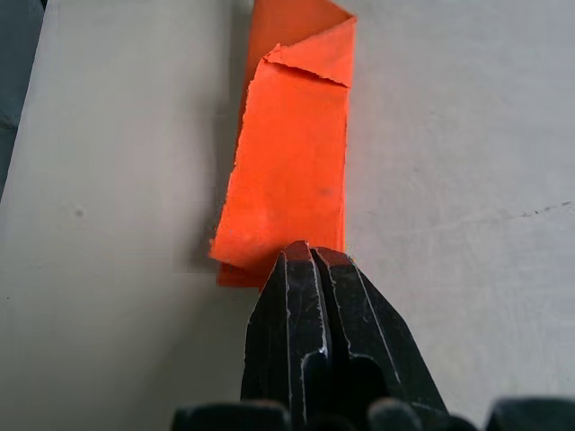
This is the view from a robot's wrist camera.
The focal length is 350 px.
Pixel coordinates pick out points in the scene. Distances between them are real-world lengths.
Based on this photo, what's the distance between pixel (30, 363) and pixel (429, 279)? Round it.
About 11 cm
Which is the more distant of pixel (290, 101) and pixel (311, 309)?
Pixel (290, 101)
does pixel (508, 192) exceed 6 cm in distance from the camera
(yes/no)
Yes
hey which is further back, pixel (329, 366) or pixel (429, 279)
Pixel (429, 279)
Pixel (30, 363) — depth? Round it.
About 9 cm
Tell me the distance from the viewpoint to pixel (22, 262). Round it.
About 10 cm
